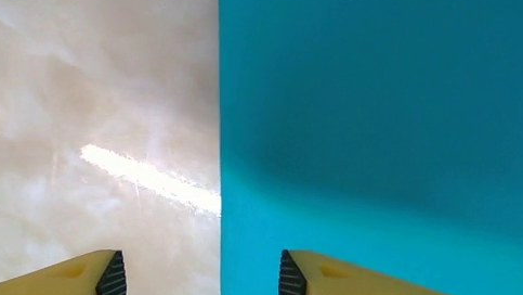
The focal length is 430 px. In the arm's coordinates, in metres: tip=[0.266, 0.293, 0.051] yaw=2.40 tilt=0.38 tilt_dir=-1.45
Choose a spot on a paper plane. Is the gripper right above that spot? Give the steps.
Paper plane: at (374, 62)
Going straight down, the gripper lands at: (244, 191)
Offset right in the image ≈ 0.036 m
Offset up in the image ≈ 0.042 m
Image right, in the arm's axes = (cos(yaw), sin(yaw)) = (cos(2.40), sin(2.40)) = (-0.737, 0.675)
Image up, in the arm's axes = (-sin(yaw), cos(yaw)) = (-0.675, -0.737)
Move = offset right · image right + offset up · image up = 0.036 · (-0.737, 0.675) + 0.042 · (-0.675, -0.737) = (-0.055, -0.007) m
Target = tip + move = (0.266, 0.293) + (-0.055, -0.007) = (0.211, 0.286) m
Length of the move = √((-0.055)² + (-0.007)²) = 0.055 m
Lined up (within 0.02 m)? 0.055 ≥ 0.02, so no
